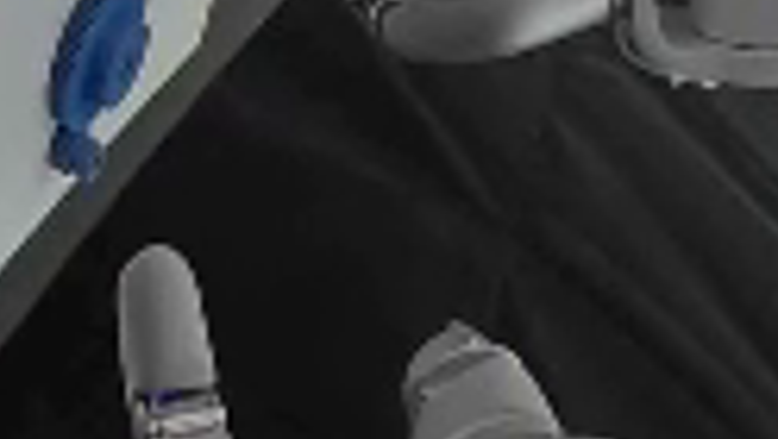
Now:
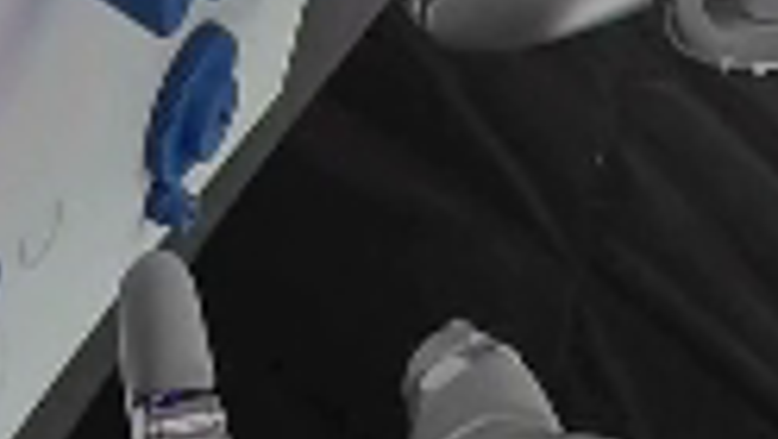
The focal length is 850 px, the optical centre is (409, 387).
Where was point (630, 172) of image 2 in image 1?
[562, 147]
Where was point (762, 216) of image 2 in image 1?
[693, 196]
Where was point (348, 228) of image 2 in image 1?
[274, 192]
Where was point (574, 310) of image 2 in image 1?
[501, 282]
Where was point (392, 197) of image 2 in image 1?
[319, 162]
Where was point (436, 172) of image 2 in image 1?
[365, 138]
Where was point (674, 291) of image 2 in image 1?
[603, 267]
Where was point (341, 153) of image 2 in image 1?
[270, 116]
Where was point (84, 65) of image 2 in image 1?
out of view
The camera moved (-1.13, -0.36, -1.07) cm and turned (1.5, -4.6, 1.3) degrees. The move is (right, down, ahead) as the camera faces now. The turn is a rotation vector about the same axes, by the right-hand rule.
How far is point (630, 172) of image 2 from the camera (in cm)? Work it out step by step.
In image 1: (562, 147)
Lens distortion: too large to triangulate
Estimated depth ≈ 154.6 cm
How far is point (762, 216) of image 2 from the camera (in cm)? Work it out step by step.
In image 1: (693, 196)
Lens distortion: too large to triangulate
Estimated depth ≈ 168.1 cm
